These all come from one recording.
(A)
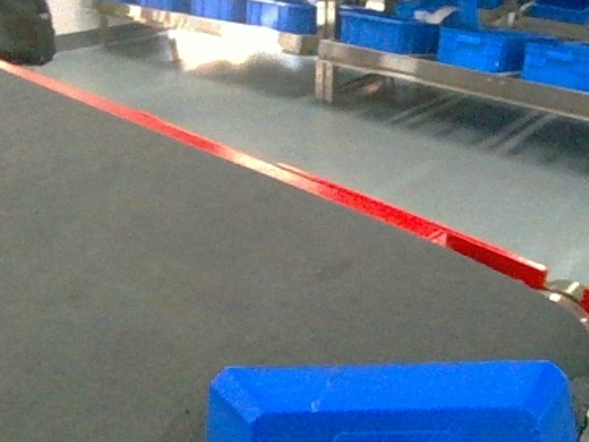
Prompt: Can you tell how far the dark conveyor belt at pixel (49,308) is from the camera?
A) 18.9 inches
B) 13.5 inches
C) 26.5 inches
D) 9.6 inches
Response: A)

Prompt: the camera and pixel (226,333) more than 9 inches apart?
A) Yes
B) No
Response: A)

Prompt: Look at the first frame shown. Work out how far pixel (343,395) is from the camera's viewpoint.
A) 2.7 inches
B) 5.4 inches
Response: A)

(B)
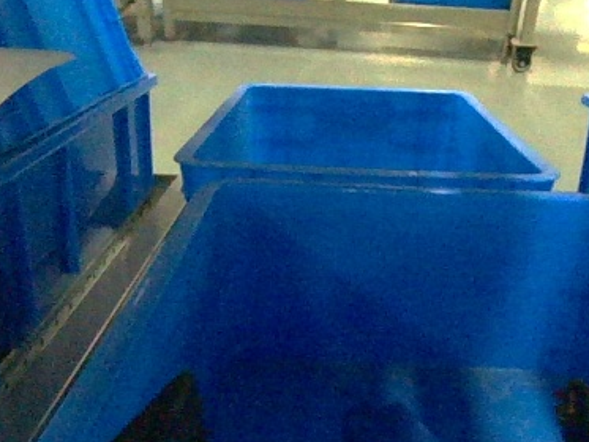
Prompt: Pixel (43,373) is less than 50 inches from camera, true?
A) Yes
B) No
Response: A)

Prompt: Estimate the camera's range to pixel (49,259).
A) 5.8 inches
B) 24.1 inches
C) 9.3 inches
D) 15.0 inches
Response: B)

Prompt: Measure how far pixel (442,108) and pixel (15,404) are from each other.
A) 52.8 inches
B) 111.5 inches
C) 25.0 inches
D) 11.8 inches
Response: C)

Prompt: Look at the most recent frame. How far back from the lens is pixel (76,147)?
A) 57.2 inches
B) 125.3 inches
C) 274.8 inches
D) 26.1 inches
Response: D)

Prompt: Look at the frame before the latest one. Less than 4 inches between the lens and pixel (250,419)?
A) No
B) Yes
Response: B)

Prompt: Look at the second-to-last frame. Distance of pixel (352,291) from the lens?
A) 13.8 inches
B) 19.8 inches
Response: B)

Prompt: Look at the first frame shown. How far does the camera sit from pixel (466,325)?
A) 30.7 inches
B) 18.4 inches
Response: B)

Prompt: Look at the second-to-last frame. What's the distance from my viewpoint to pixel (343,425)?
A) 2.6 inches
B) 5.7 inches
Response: A)

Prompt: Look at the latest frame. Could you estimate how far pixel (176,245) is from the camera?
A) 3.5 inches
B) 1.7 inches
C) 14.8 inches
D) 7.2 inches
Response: C)

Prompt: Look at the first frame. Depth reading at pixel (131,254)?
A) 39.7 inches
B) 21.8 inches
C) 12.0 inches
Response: B)

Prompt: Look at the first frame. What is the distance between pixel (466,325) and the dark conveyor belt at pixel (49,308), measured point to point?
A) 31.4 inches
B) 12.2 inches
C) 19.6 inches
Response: B)

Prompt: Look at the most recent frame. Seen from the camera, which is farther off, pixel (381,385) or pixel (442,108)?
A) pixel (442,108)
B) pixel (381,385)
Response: A)

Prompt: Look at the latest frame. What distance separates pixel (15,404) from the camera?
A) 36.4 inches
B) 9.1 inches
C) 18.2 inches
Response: C)

